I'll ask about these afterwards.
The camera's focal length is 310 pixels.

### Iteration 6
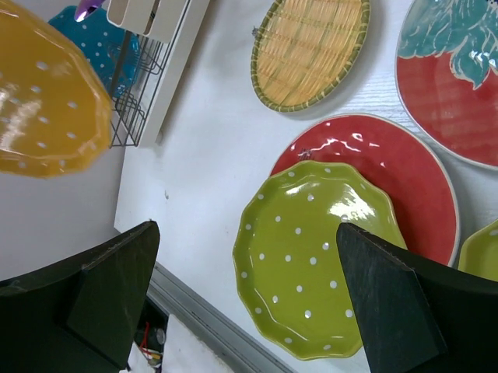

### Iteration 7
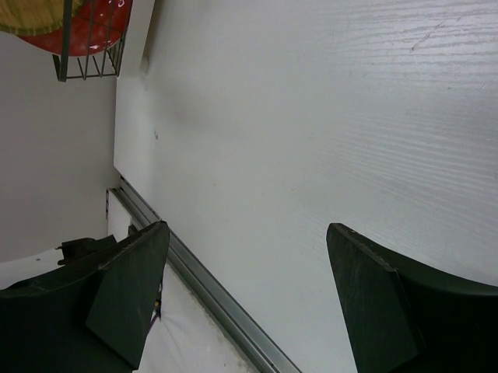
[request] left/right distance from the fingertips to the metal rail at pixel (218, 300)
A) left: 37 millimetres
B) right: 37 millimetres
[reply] A
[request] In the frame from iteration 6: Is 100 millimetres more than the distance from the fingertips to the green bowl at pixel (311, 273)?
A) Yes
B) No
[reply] B
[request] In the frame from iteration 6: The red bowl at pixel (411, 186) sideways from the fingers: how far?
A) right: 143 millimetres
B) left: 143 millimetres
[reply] A
